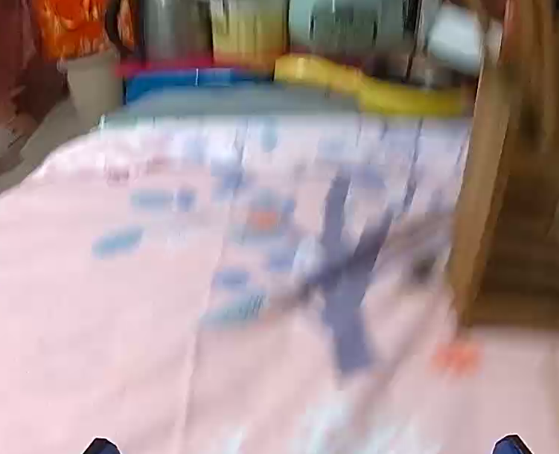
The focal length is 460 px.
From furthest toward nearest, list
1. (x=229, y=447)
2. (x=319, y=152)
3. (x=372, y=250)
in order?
1. (x=319, y=152)
2. (x=372, y=250)
3. (x=229, y=447)

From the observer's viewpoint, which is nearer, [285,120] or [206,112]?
[285,120]

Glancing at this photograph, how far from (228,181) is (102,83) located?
5.233 feet

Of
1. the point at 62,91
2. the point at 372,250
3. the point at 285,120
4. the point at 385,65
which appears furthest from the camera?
the point at 62,91

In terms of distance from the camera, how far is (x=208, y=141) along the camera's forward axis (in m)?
0.472

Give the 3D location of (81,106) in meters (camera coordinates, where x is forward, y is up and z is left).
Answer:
(1.805, 0.549, 0.846)

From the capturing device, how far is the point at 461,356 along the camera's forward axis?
0.232 meters

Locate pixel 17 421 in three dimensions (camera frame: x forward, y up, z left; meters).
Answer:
(0.193, -0.093, 0.139)

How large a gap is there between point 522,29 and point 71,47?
1944 mm

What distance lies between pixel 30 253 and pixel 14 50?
170.6cm

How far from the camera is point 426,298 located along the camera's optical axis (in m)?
0.274

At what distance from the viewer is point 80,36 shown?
5.487 ft

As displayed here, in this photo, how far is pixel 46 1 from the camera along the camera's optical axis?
1.586 metres

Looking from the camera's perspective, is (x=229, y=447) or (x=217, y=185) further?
(x=217, y=185)

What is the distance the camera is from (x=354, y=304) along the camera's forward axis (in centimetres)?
26.8

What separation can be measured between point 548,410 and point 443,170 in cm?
27.4

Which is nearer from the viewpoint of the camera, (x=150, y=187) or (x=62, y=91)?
(x=150, y=187)

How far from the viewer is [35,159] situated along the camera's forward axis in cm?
160.8

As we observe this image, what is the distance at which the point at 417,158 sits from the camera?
1.460 feet

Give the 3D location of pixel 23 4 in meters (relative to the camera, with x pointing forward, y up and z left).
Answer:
(1.538, 0.983, 1.060)

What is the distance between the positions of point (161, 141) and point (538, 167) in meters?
0.385

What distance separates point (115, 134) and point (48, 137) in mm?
1522

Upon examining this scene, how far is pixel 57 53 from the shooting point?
5.607ft
